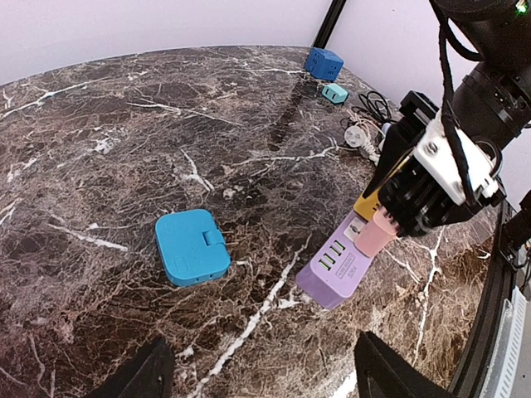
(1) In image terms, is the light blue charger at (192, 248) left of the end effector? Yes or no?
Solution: yes
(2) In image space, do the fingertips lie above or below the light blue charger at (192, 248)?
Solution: below
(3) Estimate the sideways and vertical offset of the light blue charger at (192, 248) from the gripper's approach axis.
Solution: left: 5.8 cm, down: 4.4 cm
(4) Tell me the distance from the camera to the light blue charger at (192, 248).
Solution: 23.3 cm
